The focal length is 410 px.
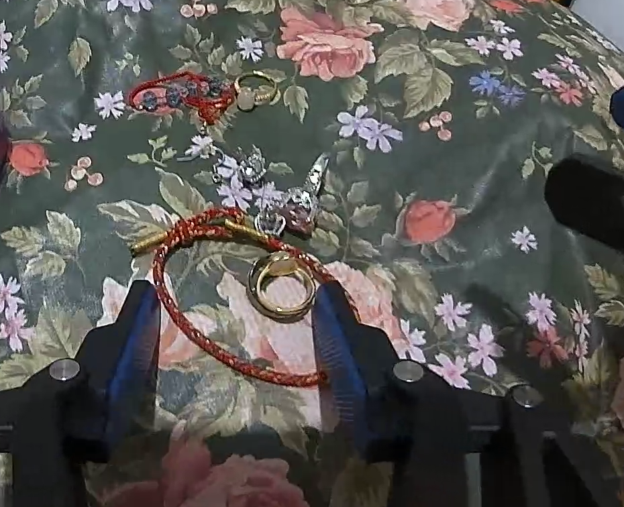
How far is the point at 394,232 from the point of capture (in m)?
0.151

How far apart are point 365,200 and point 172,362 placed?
9.1 cm

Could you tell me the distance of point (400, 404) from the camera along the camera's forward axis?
7.9cm

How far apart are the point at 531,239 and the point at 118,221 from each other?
149 millimetres

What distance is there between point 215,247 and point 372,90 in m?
0.104

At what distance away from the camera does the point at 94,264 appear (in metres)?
0.120

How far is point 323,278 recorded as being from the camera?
0.448ft

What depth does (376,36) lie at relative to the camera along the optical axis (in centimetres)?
18.9

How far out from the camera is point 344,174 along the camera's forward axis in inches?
6.41

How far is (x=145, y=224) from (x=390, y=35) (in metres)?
0.152

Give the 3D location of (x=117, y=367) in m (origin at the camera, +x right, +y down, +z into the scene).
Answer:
(-0.040, 0.025, 0.078)

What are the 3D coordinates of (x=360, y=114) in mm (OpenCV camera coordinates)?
(23, -60, 174)

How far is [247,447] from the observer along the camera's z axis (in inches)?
4.22

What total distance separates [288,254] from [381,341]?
2.07 inches

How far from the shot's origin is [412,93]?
174 mm

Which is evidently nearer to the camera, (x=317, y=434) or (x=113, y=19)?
(x=317, y=434)

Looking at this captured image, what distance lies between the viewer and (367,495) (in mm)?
104

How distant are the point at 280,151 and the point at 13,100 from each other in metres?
0.122

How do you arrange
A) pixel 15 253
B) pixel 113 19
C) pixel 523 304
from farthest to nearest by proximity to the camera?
pixel 113 19
pixel 523 304
pixel 15 253

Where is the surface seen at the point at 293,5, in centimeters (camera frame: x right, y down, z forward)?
(-0.6, -13.4, 19.6)

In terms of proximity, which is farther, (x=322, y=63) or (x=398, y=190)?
(x=322, y=63)

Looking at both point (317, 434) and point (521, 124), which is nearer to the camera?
point (317, 434)

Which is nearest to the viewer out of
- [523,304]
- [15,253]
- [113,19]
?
[15,253]
